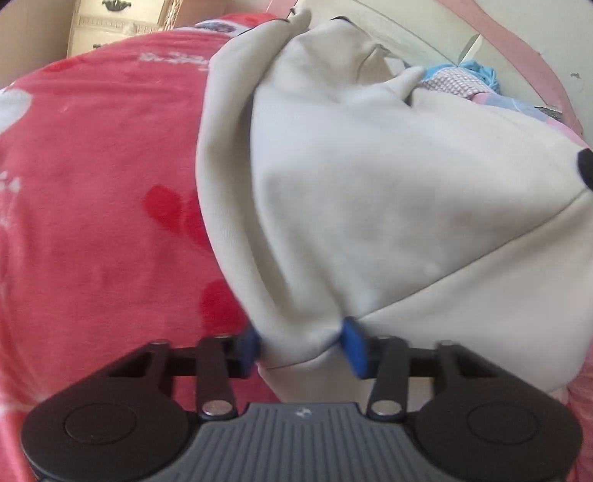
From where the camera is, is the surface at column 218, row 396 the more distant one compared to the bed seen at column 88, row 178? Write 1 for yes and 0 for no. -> 0
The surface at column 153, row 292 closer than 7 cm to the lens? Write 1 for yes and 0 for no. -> 0
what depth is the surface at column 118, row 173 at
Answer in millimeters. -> Its depth is about 200 mm.
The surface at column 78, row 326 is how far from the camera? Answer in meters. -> Around 0.123 m.
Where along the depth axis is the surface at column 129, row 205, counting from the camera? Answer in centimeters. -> It's 18.9 cm away.
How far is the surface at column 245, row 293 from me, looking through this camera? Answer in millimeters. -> That's 122 mm.
